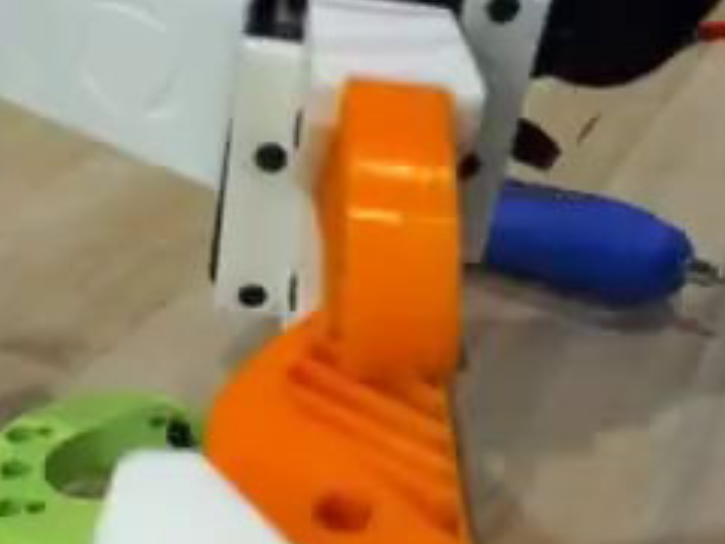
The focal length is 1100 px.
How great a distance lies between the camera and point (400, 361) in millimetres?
171

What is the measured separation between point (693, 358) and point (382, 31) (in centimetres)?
31.7

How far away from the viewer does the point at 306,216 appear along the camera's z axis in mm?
243

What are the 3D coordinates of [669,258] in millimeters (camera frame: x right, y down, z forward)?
(138, -6, 490)

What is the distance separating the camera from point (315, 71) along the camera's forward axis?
19.3 centimetres

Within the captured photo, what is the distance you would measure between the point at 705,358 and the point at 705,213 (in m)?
0.142

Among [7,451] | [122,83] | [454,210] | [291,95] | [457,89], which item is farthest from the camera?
[7,451]

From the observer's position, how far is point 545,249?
0.509 metres

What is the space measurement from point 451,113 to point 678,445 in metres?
0.284

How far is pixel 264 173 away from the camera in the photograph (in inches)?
9.80

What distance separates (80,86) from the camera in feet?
0.935

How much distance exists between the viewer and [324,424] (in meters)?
0.166

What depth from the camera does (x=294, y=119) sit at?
24.3 cm

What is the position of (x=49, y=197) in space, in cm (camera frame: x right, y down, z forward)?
(-16.6, -3.9, 59.4)

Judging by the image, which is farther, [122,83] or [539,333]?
[539,333]

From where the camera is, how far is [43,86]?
0.290 meters

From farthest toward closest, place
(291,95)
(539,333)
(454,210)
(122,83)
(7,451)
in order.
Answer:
(539,333)
(7,451)
(122,83)
(291,95)
(454,210)

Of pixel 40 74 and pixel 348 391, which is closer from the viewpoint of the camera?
pixel 348 391

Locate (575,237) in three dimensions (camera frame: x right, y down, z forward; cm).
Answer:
(9.8, -1.6, 50.2)

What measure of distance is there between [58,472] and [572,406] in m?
0.205

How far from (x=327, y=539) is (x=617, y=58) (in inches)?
9.03
